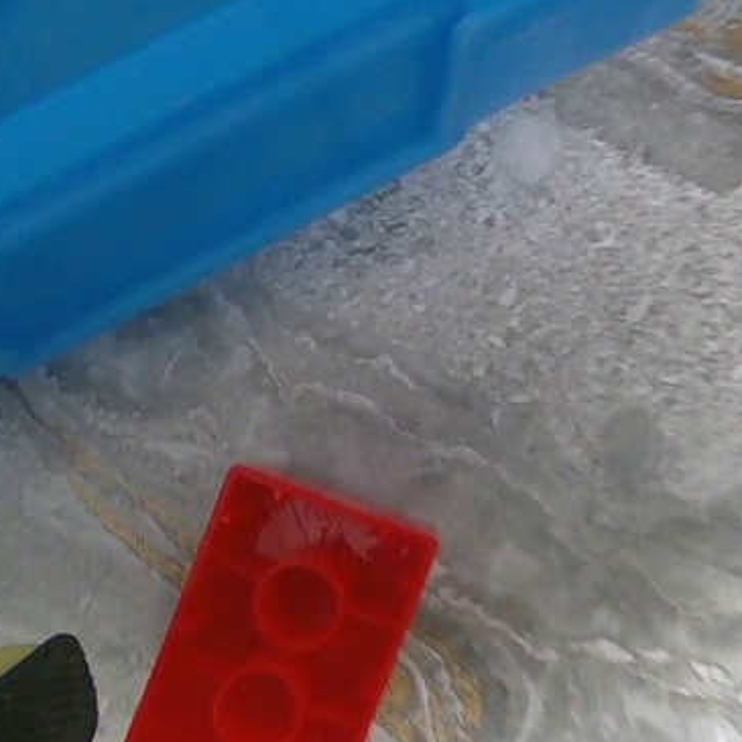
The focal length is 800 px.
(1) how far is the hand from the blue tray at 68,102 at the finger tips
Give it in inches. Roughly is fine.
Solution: 3 inches.
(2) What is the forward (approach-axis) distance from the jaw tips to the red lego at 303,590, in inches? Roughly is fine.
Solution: 1 inch.
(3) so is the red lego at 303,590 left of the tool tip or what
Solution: Yes.
